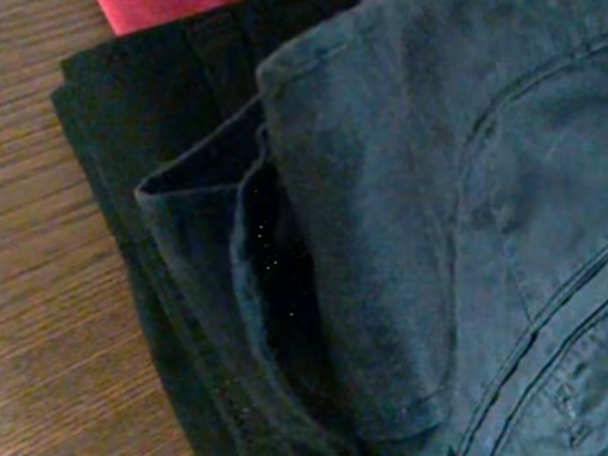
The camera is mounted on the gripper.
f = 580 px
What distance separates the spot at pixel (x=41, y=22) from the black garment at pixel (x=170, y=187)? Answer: 7 centimeters
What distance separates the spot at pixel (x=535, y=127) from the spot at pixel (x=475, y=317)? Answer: 6 centimeters
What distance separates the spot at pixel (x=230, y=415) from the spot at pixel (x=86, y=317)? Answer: 5 centimeters
